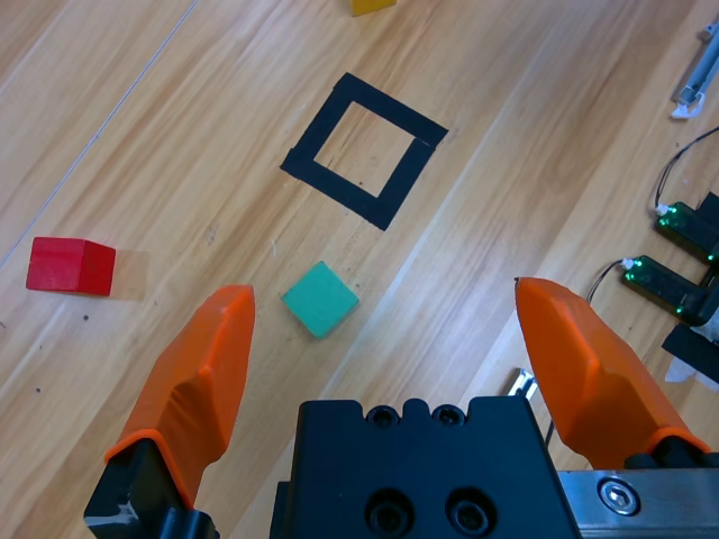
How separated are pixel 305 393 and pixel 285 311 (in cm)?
6.5

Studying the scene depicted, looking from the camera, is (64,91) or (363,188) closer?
(363,188)

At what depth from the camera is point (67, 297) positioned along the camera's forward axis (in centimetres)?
35.9

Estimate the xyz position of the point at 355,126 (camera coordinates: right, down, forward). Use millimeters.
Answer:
(-2, -123, 371)

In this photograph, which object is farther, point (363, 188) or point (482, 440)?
point (363, 188)

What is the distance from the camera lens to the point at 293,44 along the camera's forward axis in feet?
1.262

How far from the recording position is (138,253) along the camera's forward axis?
0.362 meters

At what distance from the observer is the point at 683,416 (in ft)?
1.074

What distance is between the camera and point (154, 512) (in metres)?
0.075

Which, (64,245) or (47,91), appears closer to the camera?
(64,245)

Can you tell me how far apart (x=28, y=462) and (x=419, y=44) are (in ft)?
1.528

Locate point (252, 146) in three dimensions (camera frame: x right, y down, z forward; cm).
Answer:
(-8.9, -10.7, 37.2)

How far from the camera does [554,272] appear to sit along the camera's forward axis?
1.135 feet

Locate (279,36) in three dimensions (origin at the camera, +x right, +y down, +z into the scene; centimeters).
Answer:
(-7.0, -20.8, 38.6)

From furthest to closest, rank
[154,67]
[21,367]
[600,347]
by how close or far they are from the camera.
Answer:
[154,67], [21,367], [600,347]

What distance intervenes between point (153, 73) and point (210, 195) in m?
0.127

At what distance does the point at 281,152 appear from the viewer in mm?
370

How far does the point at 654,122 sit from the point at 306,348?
339mm

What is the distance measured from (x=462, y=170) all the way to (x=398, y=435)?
12.48 inches

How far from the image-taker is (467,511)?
66 mm

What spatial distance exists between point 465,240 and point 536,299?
0.776 feet

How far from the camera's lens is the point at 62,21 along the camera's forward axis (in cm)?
39.7

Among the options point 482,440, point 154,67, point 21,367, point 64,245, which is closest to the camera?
point 482,440
